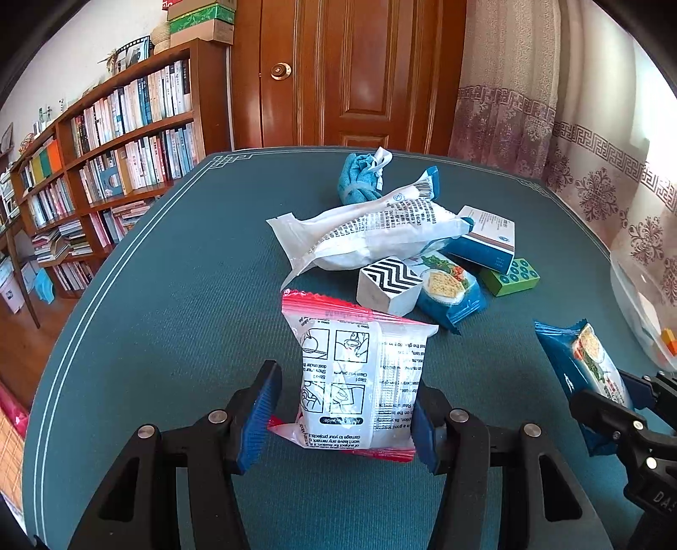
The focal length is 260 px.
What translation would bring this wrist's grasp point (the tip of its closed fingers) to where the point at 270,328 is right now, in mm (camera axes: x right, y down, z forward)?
(-46, -14, 37)

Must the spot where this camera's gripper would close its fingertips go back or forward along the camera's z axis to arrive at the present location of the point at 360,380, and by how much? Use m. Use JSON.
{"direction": "back", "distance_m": 0.044}

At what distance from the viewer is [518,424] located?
0.120 m

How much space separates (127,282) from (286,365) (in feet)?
0.612

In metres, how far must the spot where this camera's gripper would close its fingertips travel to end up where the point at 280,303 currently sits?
0.073

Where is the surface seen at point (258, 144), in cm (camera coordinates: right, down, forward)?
(-32.0, -59.8, 85.4)

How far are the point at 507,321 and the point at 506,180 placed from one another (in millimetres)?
412

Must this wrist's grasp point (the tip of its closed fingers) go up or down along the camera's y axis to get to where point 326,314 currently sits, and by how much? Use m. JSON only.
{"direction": "up", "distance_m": 0.028}

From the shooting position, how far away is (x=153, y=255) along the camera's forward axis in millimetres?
216

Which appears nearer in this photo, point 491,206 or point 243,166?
point 491,206

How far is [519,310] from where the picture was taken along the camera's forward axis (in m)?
0.185

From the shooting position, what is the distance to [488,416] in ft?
0.416

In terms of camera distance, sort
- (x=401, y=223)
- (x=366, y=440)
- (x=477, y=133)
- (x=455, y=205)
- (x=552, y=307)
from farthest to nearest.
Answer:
(x=477, y=133) > (x=455, y=205) > (x=552, y=307) > (x=401, y=223) > (x=366, y=440)

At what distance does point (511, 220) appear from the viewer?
296mm

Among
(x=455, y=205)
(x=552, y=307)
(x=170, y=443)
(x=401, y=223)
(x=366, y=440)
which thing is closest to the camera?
(x=170, y=443)

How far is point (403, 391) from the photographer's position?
89 millimetres

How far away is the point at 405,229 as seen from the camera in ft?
0.517

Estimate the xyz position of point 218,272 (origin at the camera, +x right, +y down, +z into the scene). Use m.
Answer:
(-0.103, -0.021, 0.202)

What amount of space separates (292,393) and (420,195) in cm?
15.2

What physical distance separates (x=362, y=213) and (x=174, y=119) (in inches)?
34.32

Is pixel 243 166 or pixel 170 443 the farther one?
pixel 243 166

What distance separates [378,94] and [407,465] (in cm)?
103.1

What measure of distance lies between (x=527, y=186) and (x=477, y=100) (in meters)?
0.328

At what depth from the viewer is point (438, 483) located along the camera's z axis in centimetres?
10.2

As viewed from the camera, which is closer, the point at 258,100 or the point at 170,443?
the point at 170,443

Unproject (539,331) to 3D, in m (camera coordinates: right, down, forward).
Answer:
(0.117, 0.020, 0.120)

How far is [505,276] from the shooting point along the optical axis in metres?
0.191
